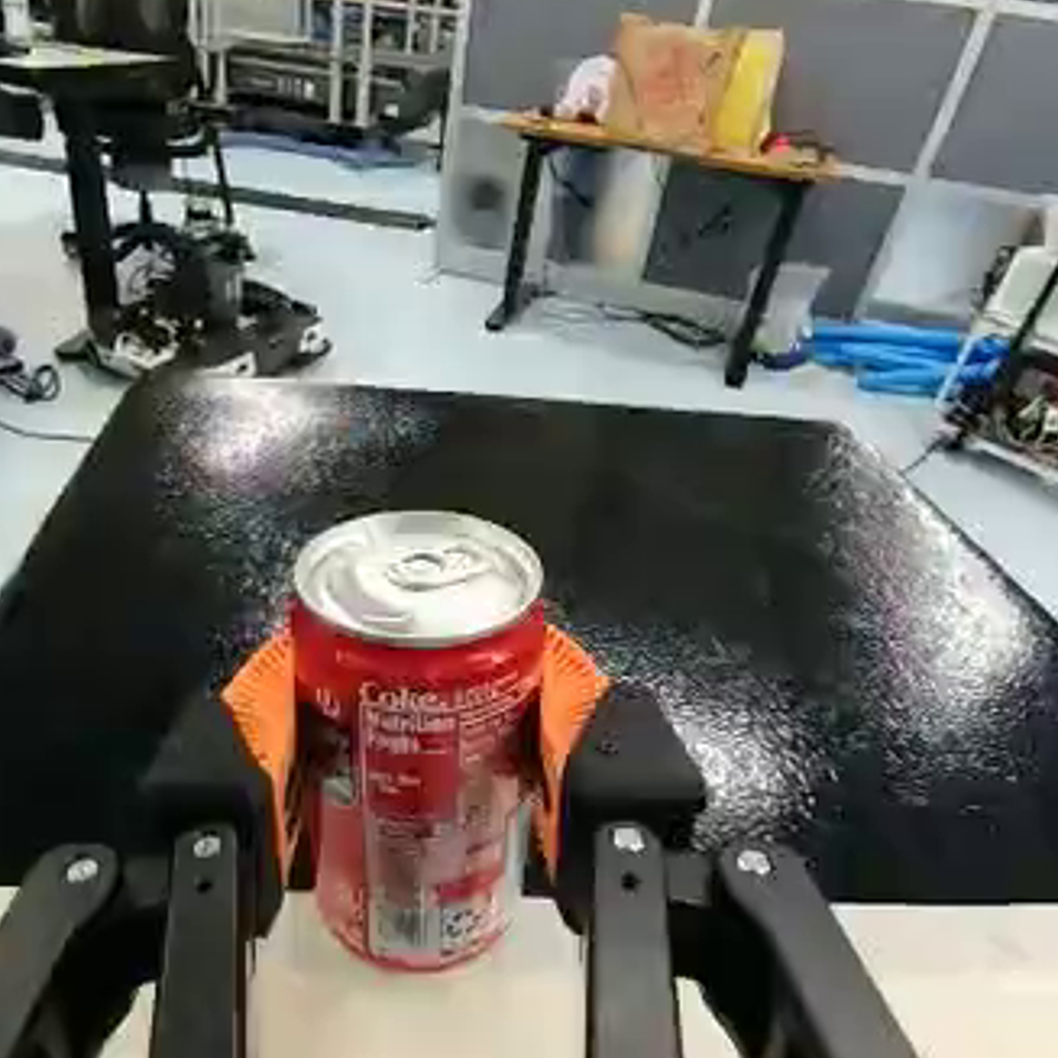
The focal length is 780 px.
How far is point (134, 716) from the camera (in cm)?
26.0
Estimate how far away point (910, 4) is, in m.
2.428
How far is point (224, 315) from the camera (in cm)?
229.2
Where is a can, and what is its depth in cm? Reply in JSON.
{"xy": [415, 771], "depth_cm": 15.8}
